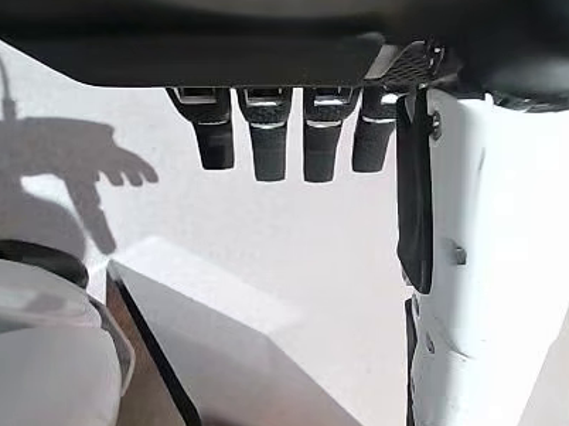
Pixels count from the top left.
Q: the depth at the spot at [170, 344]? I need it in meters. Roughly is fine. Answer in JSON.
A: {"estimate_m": 0.37}
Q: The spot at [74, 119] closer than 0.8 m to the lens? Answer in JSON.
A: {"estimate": true}
